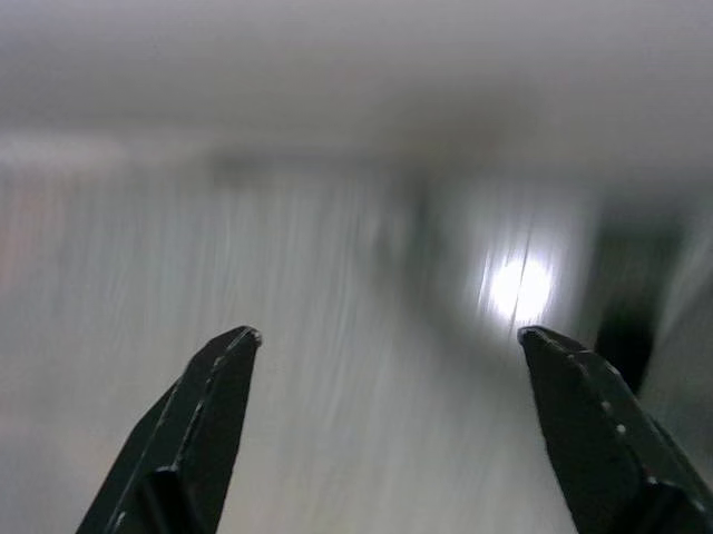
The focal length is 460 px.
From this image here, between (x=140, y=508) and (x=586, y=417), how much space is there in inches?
2.88

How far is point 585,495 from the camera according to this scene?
0.081 m

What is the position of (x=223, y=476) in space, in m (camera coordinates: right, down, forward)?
(-0.025, 0.039, 0.083)

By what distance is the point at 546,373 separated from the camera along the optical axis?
0.099m

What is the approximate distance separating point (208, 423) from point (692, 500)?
7.4cm

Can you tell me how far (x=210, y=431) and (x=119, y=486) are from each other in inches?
0.65

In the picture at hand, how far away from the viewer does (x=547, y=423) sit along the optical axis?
98 mm

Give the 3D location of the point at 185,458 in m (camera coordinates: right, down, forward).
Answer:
(-0.027, 0.030, 0.069)

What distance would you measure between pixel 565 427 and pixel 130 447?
77 millimetres

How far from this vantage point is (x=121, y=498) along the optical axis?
0.062 m

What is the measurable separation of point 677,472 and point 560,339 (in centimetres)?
3.7

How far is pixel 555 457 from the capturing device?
3.73 inches

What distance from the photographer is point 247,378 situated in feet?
0.343

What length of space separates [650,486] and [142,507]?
0.073 meters

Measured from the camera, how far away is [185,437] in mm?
71

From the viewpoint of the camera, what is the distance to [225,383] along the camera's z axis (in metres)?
0.087

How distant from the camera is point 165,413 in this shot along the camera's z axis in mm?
76

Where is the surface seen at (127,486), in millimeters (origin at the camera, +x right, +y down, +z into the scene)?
(-33, 31, 63)
